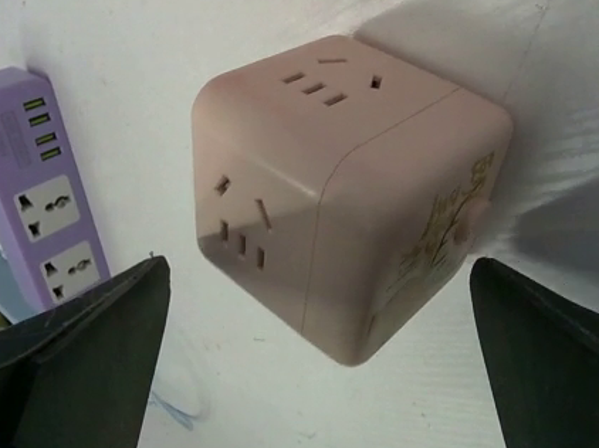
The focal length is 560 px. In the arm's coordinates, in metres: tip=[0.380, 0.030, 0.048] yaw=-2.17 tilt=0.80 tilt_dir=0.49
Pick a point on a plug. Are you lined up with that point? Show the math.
Plug: pixel (347, 166)
Where the gripper would land if lowered vertically: (319, 270)
Error right in the picture ≈ 0.018 m
Error up in the picture ≈ 0.043 m
Picture right, in the arm's axes = (cos(yaw), sin(yaw)) = (cos(-2.17), sin(-2.17)) = (-0.564, -0.826)
Picture up, in the arm's axes = (-sin(yaw), cos(yaw)) = (0.826, -0.564)
Move = error right × picture right + error up × picture up = 0.018 × (-0.564, -0.826) + 0.043 × (0.826, -0.564) = (0.025, -0.039) m
New position = tip + move = (0.380, 0.030) + (0.025, -0.039) = (0.405, -0.009) m
Length of the move = √(0.025² + (-0.039)²) = 0.046 m
Lined up (within 0.02 m)? 0.046 ≥ 0.02, so no
